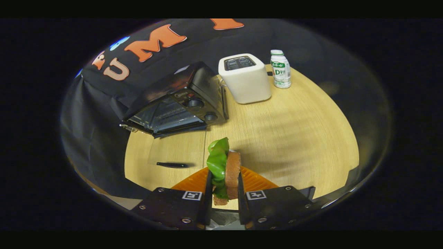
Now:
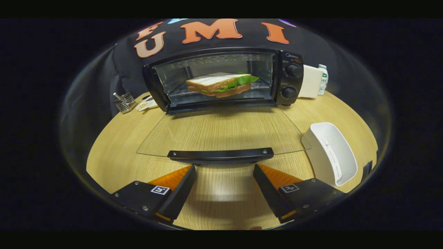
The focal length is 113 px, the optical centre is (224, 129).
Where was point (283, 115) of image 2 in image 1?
[215, 134]
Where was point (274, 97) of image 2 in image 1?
[203, 121]
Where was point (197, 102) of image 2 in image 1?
[165, 129]
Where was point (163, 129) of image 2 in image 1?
[157, 146]
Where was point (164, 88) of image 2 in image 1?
[144, 125]
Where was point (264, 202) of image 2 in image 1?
hidden
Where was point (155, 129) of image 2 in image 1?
[151, 148]
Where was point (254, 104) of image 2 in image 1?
[193, 128]
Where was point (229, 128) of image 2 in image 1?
[180, 148]
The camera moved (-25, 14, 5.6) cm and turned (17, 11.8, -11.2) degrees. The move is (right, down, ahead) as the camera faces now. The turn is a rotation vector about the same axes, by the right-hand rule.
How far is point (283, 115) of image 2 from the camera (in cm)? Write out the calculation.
Same point in image 1: (215, 134)
Lens distortion: too large to triangulate
Estimated depth: about 25.0 cm
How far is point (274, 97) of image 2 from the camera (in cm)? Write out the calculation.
Same point in image 1: (203, 121)
Lens distortion: too large to triangulate
Estimated depth: about 25.0 cm
